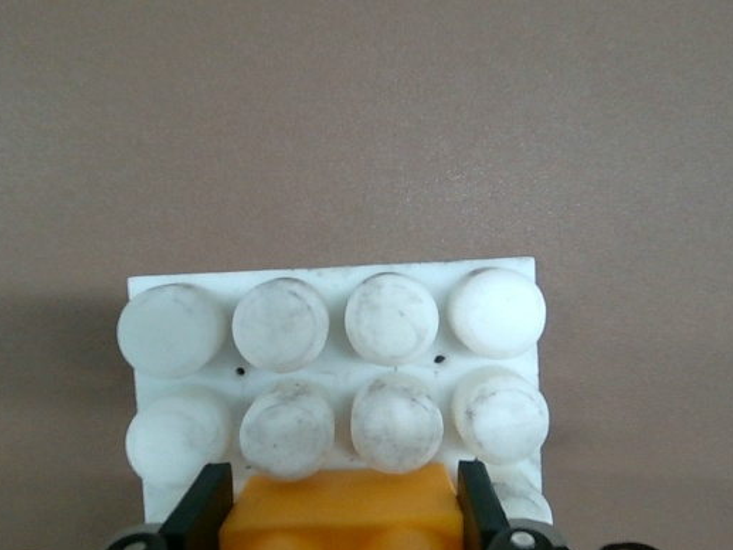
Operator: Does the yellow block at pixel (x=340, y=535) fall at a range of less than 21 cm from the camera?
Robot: yes
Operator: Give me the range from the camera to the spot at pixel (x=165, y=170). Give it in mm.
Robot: approximately 175 mm
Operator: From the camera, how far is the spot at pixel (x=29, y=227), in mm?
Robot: approximately 174 mm
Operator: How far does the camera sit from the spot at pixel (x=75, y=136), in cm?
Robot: approximately 17.3 cm
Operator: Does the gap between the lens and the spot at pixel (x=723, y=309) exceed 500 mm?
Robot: no
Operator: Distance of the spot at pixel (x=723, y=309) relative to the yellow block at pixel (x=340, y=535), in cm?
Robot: approximately 14.7 cm
